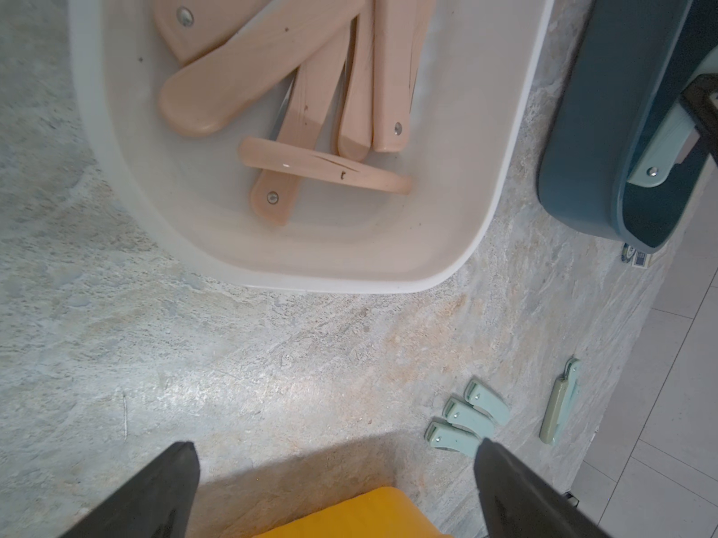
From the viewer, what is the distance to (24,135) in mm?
103

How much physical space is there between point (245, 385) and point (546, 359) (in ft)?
1.25

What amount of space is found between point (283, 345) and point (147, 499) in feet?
0.39

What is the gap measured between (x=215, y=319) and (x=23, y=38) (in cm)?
12.2

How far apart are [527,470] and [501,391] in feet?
1.03

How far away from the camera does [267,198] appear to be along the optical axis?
14.8 cm

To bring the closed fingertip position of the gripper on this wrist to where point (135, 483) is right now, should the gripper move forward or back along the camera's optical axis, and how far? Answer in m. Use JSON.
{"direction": "back", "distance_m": 0.025}

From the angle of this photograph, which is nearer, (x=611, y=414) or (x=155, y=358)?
(x=155, y=358)

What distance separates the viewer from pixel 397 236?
0.18 m

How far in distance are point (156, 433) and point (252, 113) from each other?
6.39 inches

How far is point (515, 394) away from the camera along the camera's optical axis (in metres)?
0.38

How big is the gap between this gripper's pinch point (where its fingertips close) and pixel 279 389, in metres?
0.11

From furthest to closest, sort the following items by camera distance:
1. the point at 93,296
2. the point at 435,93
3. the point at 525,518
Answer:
the point at 435,93
the point at 93,296
the point at 525,518

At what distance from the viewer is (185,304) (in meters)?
0.15

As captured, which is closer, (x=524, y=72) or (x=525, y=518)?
(x=525, y=518)

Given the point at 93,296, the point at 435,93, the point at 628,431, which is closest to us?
the point at 93,296

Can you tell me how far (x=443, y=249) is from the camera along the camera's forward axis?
0.515 ft

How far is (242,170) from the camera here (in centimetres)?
14.1

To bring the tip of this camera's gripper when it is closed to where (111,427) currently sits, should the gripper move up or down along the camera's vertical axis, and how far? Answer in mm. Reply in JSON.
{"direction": "down", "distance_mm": 20}

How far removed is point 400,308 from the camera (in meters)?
0.23

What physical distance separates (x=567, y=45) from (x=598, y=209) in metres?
0.13

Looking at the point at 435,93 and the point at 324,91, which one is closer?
the point at 324,91

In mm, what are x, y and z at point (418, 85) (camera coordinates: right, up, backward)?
(33, 97, -178)

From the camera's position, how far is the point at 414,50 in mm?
164

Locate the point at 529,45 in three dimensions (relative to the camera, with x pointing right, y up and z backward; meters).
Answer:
(0.074, 0.091, -0.142)

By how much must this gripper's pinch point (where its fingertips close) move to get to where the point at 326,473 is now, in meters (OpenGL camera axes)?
(-0.019, -0.097, -0.138)

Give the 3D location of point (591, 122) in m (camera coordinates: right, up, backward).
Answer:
(0.172, 0.102, -0.242)
